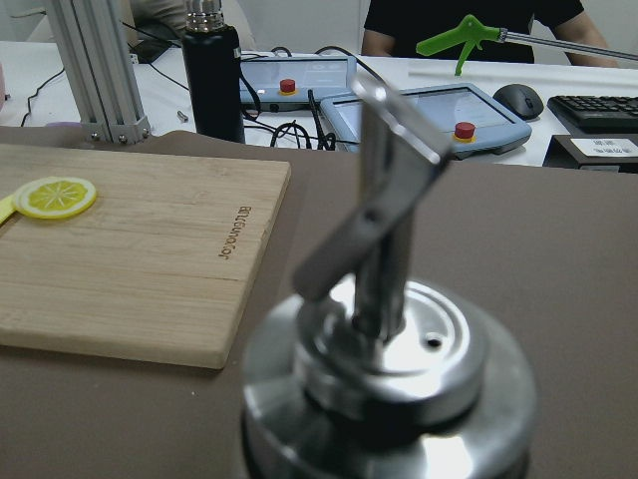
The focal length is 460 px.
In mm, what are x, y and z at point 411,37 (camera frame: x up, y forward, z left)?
(536, 1232, -243)

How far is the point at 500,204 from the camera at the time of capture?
0.431 metres

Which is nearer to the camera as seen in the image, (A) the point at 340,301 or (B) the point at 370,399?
(B) the point at 370,399

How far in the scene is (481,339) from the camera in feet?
0.517

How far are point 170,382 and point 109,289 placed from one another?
87 mm

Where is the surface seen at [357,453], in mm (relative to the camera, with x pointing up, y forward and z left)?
(-64, 137, -11)

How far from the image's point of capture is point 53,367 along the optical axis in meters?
0.290

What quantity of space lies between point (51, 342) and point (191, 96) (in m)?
0.442

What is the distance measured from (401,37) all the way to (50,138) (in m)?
0.984

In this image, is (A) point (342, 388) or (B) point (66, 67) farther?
(B) point (66, 67)

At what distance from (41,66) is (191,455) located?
1139 mm

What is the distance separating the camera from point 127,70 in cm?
48.3

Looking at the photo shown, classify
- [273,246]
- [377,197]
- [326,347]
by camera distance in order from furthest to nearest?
[273,246]
[326,347]
[377,197]

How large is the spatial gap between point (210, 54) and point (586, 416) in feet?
1.841

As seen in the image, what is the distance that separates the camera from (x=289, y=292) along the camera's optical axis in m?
0.341

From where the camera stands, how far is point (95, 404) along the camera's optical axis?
27.0 cm

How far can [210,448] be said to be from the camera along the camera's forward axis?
0.249m

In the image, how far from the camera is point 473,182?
46.1cm

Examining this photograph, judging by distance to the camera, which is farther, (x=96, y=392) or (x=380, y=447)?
(x=96, y=392)

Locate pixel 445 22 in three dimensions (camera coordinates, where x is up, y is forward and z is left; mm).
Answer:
(556, 1188, -322)

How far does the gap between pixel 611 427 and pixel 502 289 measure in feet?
0.370

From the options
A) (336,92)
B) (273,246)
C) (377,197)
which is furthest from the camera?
(336,92)

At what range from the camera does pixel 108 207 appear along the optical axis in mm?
402
